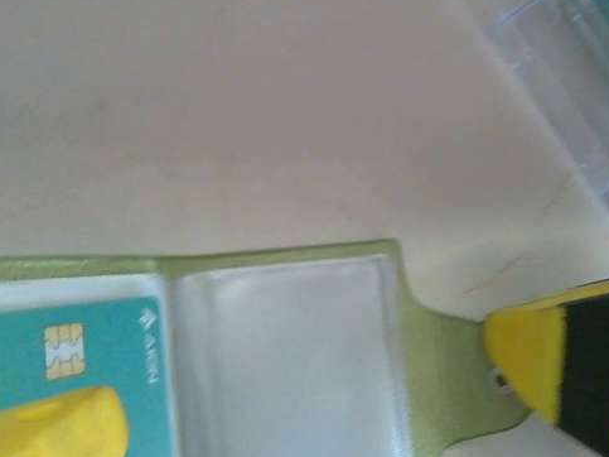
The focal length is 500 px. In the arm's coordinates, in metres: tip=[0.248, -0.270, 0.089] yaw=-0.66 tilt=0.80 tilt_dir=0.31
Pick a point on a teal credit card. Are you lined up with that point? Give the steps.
Teal credit card: at (35, 354)
Spot straight below the gripper: (255, 376)
Gap right in the picture: about -0.059 m
Gap up in the picture: about 0.009 m
Picture right, in the arm's axes = (cos(yaw), sin(yaw)) = (cos(-0.66), sin(-0.66)) = (0.790, -0.613)
Picture up, in the arm's axes = (-sin(yaw), cos(yaw)) = (0.613, 0.790)
Move = gap right * picture right + gap up * picture up = -0.059 * (0.790, -0.613) + 0.009 * (0.613, 0.790) = (-0.041, 0.043) m
Target = tip + move = (0.248, -0.270) + (-0.041, 0.043) = (0.207, -0.227) m
Length of the move = sqrt((-0.041)^2 + 0.043^2) = 0.059 m
Lined up (within 0.02 m)? 0.059 >= 0.02, so no
